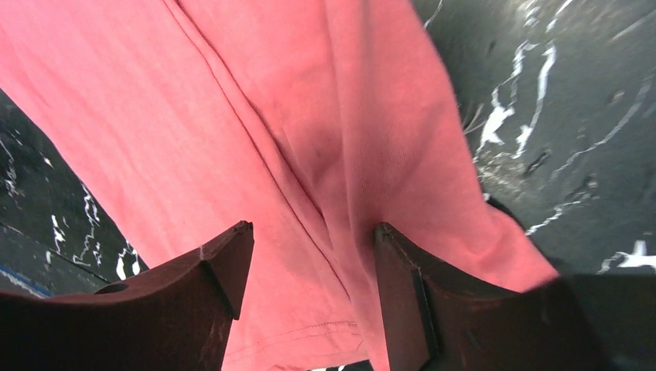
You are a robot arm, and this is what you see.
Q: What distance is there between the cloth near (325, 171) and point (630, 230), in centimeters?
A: Roughly 13.3 centimeters.
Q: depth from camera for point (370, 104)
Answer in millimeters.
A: Roughly 136 millimeters.
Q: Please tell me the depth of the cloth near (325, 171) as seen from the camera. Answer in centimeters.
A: Roughly 16.3 centimeters.
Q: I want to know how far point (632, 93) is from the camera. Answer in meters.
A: Roughly 0.120 meters.
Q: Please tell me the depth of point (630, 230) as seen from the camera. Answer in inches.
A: Roughly 5.5 inches.
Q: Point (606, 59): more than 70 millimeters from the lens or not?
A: Yes.
